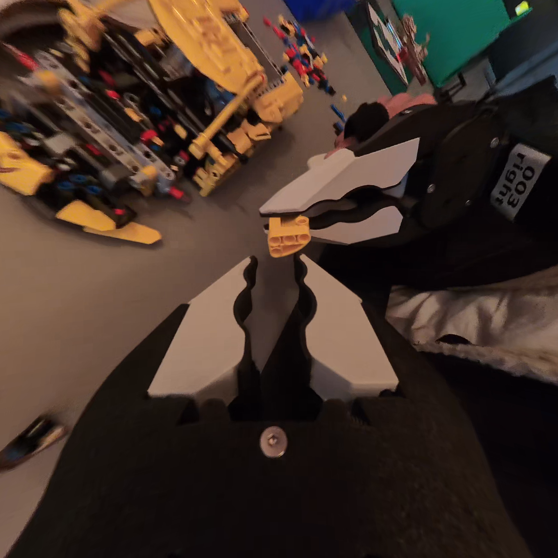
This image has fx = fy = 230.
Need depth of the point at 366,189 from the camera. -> 0.175 m
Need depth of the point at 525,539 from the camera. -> 0.145 m
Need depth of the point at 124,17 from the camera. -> 0.184 m
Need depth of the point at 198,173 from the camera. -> 0.180 m
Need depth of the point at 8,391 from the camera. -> 0.108 m
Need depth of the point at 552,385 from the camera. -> 0.174 m
